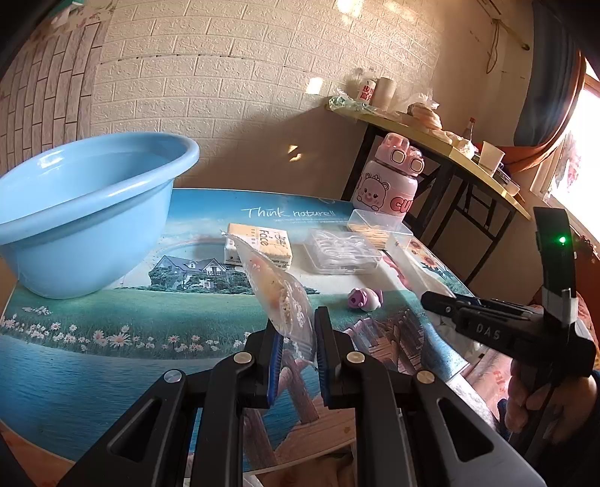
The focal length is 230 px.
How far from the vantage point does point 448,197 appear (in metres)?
1.25

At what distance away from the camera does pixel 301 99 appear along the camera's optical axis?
0.71 m

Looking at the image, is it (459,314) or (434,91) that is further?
(434,91)

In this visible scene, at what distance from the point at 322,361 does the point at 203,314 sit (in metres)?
0.11

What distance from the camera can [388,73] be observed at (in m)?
0.70

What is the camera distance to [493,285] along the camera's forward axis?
1.10 meters

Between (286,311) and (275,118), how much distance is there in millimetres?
821

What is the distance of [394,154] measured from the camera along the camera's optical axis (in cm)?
31.9

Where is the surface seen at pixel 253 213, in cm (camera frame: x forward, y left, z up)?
(30.6, 6.3, 5.5)

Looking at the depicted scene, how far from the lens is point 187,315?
15.2 cm

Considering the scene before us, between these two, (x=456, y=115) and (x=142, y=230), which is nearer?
(x=142, y=230)

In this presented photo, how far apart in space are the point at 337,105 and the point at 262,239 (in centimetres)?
60.5

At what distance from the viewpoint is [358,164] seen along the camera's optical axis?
84.1cm

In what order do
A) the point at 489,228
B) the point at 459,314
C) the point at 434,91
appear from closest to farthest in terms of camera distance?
1. the point at 459,314
2. the point at 434,91
3. the point at 489,228

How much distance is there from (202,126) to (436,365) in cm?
87.1

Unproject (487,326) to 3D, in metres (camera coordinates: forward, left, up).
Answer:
(0.106, -0.121, -0.046)

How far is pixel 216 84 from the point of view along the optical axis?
58.1cm

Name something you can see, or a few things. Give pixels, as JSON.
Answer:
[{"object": "clear snack bag", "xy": [276, 285]}, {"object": "blue basin", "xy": [86, 210]}]
